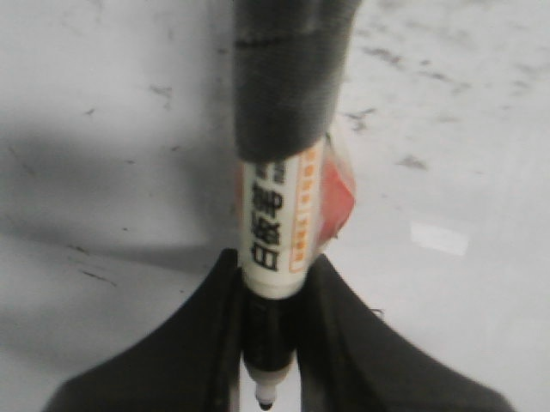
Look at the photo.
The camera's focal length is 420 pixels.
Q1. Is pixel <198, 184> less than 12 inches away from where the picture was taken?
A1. yes

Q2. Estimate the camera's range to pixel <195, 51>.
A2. approximately 3.9 inches

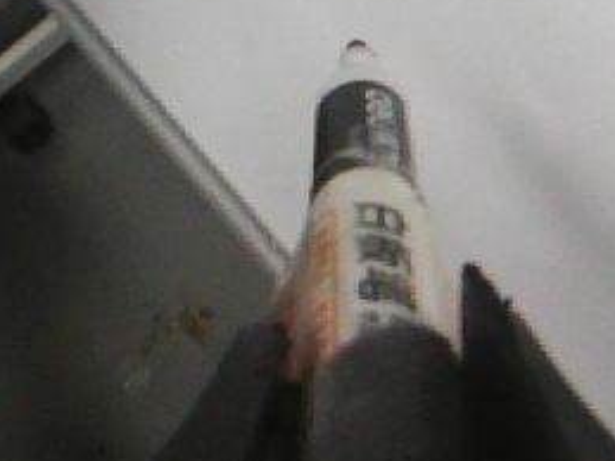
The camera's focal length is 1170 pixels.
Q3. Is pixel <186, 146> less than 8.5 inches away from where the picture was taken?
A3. no

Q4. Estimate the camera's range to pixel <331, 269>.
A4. approximately 4.8 inches

